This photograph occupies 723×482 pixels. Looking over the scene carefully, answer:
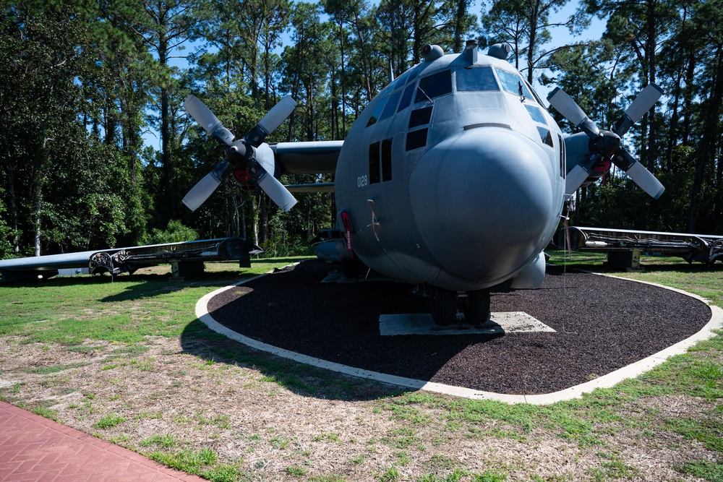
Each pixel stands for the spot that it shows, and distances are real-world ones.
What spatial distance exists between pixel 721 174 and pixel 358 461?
44905 mm

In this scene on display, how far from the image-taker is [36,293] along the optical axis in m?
13.8

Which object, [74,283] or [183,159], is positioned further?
[183,159]

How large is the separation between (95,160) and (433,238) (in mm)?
25410

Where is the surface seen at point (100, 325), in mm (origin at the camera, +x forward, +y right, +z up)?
(8672, -5621, -1824)

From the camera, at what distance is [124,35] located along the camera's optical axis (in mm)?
28125

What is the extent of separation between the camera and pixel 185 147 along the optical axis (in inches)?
1467

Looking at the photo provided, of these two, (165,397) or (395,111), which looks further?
(395,111)

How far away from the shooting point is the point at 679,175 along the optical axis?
29703mm

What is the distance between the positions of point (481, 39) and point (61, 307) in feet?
110

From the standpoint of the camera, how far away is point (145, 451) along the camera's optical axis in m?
3.64

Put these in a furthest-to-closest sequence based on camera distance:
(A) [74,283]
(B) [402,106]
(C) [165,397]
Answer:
(A) [74,283]
(B) [402,106]
(C) [165,397]

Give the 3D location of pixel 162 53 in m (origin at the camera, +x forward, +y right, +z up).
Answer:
(34.25, -16.97, 16.01)

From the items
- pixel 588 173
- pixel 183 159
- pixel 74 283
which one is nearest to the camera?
pixel 588 173

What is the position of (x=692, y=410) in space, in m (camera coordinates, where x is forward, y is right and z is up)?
(4.09, 3.37, -1.73)

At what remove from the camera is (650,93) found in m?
11.3

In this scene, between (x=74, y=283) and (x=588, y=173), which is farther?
(x=74, y=283)

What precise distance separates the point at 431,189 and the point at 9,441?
204 inches

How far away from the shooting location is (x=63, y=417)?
4.39 m

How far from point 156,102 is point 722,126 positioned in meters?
46.7

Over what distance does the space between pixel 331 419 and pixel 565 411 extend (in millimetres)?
2439

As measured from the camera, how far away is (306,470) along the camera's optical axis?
3289mm

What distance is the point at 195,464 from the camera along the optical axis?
3.38 metres
